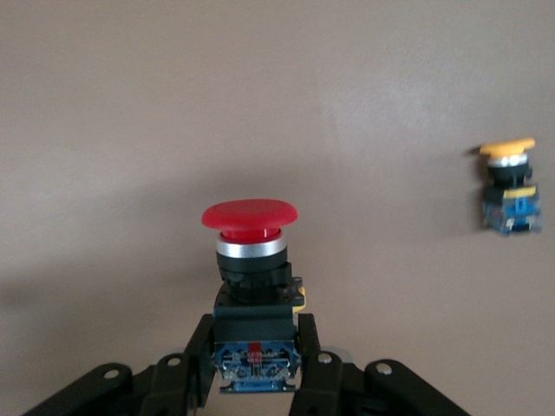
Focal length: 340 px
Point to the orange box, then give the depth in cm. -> not found
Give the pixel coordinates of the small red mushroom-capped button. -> (250,226)
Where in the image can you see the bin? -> bin not found
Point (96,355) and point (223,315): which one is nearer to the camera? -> point (223,315)
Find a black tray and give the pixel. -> not visible
